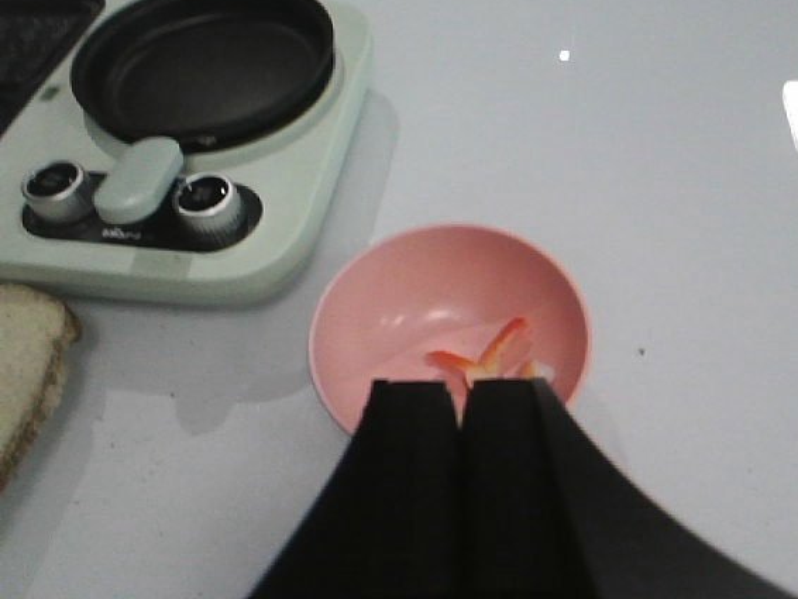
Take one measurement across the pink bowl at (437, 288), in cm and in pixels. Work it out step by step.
True size: about 13.3 cm
Edge pixels: (309, 340), (581, 301)
Apparent size = sqrt((581 - 309)^2 + (340 - 301)^2) = 275 px
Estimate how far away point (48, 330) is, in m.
0.37
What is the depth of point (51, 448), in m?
0.37
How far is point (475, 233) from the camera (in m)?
0.37
